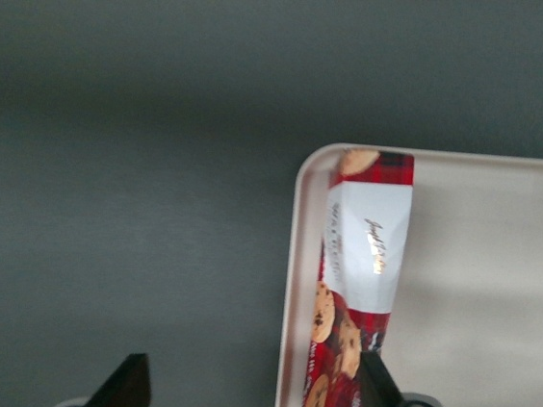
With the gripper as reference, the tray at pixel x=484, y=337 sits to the right.
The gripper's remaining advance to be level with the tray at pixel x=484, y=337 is 11.3cm.
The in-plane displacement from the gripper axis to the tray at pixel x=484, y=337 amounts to 17.0cm to the right and 4.5cm down.
